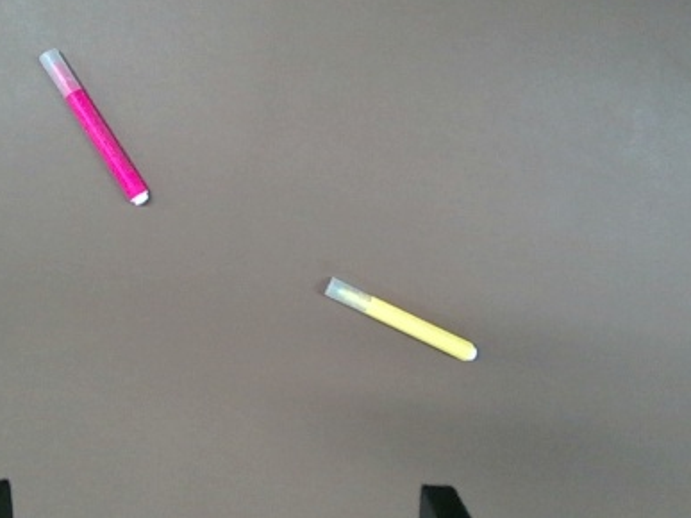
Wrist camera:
If the next step is backing off from the yellow pen at (341, 292), which way, left or right in the camera image, should the gripper head? left
Packing a shelf left to right in the order shown in the photo, does the pink pen at (52, 59) go in after or before the yellow pen at (341, 292)? before
